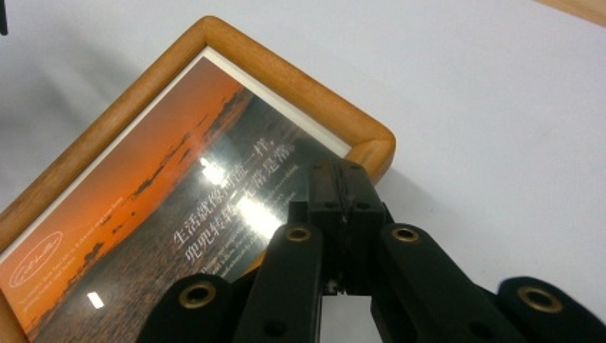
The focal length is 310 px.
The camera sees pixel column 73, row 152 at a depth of 5.7 inches.
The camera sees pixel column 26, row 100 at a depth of 8.3 inches.
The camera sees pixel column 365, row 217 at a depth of 3.0 inches.
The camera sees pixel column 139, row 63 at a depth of 9.0 inches.
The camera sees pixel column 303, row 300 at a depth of 2.0 inches.
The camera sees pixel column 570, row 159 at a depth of 7.1 inches.
